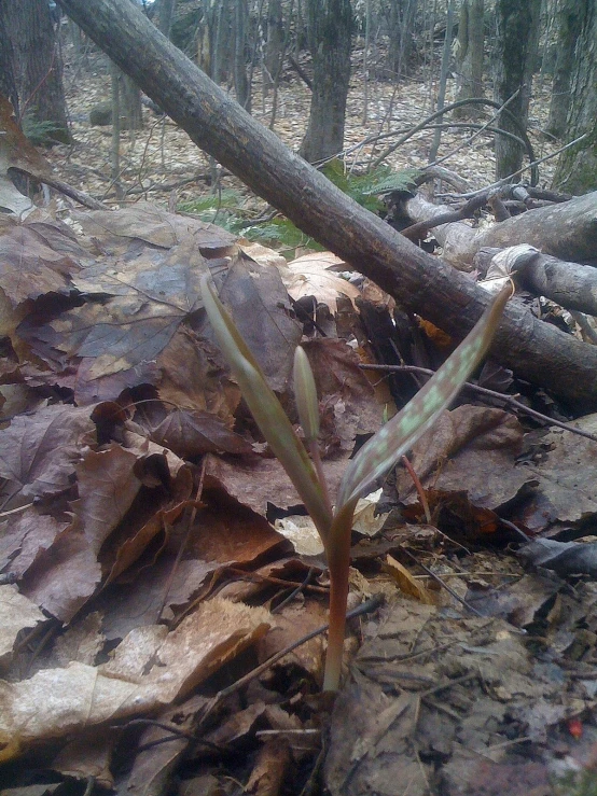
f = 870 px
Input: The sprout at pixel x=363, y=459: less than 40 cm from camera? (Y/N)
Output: Y
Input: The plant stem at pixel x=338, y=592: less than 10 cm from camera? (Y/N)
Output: N
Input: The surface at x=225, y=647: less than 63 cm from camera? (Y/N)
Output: Y
